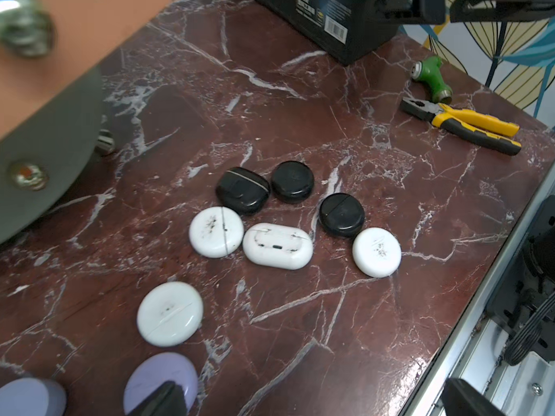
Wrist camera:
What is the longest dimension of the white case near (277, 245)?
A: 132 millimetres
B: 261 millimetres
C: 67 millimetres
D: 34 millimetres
C
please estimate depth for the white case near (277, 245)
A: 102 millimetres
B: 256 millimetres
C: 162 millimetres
B
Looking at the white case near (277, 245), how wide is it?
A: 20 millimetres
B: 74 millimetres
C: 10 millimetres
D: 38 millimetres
D
